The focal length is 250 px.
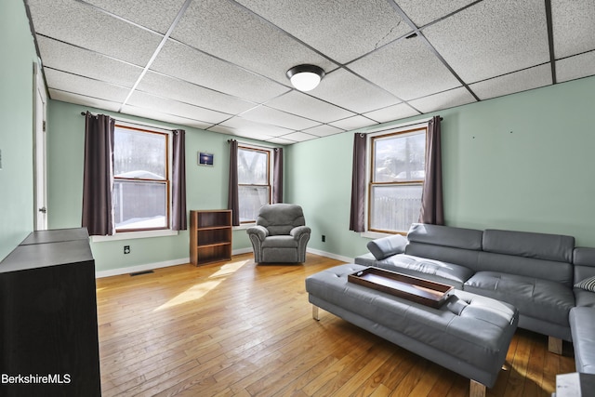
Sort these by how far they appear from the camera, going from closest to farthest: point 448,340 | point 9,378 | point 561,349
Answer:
point 9,378 → point 448,340 → point 561,349

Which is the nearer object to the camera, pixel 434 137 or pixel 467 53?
pixel 467 53

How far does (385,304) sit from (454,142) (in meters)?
2.72

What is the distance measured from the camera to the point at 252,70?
2.51m

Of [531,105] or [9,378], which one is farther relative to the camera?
[531,105]

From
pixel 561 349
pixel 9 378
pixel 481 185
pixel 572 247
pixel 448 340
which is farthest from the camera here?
pixel 481 185

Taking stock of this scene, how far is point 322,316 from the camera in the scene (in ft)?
8.79

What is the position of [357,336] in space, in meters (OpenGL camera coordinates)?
(0.56, -1.27, -2.34)

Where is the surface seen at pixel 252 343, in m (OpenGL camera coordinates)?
(-0.39, -1.26, -2.19)

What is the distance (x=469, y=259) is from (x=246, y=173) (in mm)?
4279

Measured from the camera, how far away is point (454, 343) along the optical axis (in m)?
1.62

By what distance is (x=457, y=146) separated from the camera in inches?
139

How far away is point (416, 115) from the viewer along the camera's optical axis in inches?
154

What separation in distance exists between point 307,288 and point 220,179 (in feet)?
10.5

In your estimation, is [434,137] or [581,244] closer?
[581,244]

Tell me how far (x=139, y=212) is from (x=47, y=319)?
3.85 m

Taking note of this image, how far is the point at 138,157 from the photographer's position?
4.20 metres

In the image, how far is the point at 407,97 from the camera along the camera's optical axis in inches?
126

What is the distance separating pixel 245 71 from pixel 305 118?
65.0 inches

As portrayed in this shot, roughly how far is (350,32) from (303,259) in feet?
11.8

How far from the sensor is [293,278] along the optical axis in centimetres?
385

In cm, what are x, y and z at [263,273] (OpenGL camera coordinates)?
(-54, -121, -405)

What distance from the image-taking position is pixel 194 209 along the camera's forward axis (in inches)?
185
